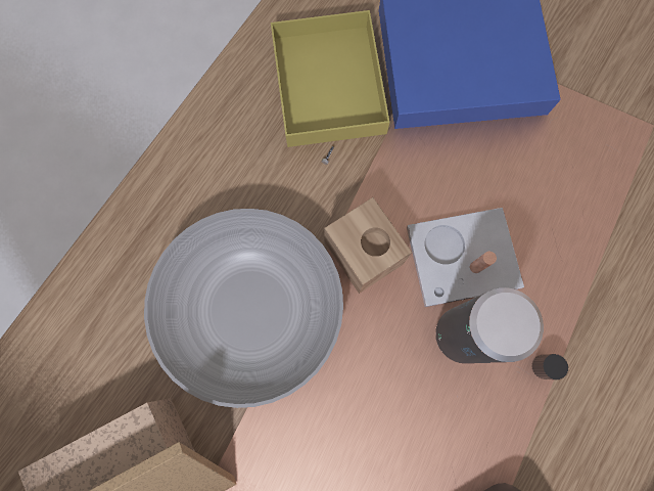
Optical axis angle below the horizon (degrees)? 77
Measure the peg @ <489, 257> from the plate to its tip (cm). 5
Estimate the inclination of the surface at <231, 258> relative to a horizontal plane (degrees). 31
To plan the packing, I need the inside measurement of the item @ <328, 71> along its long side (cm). 12
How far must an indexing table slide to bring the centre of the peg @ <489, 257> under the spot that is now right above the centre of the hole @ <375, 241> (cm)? 10
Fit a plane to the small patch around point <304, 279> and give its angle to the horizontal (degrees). 36
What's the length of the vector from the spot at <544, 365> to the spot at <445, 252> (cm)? 14
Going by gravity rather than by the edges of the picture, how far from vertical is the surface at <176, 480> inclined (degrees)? 24
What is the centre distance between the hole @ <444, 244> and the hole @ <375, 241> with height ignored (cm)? 7
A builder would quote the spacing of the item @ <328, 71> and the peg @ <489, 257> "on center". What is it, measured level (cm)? 24
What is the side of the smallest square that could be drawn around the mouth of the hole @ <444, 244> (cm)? 4
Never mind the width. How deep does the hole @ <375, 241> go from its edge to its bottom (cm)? 2
